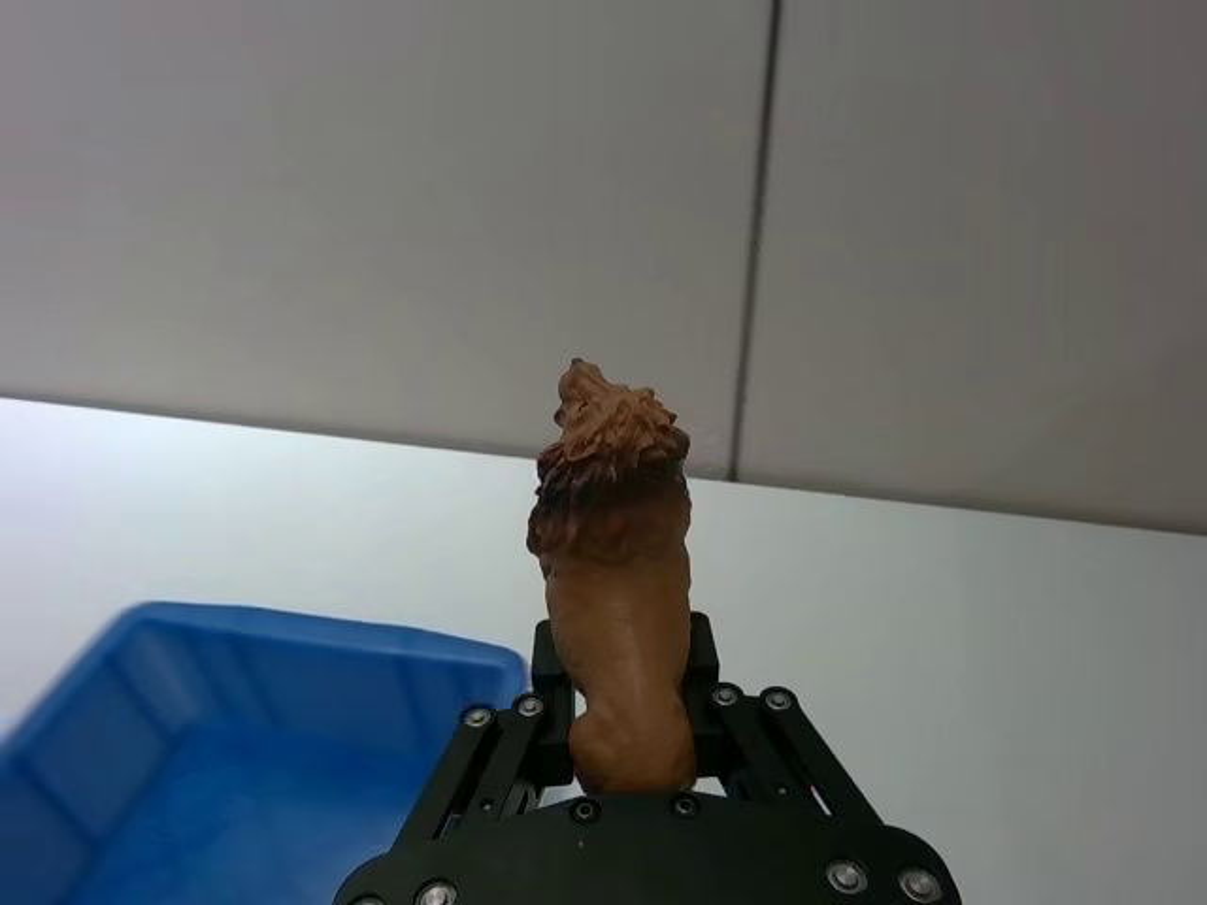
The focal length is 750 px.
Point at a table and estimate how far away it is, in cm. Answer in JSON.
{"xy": [979, 604], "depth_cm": 39.6}
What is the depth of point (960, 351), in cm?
41.2
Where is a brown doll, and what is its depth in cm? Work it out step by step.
Pixel: (613, 564)
Opposite edges: (544, 577), (689, 576)
Span in pixels = √((689 - 544)² + (577 - 576)²) = 145 px
Actual span ≈ 3.0 cm
Depth = focal length · actual span / span in pixels = 750 · 3.0 / 145 = 15.5 cm
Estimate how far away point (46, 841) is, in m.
0.270
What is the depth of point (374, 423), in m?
0.543
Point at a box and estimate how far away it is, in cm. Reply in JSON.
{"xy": [246, 755], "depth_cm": 32.8}
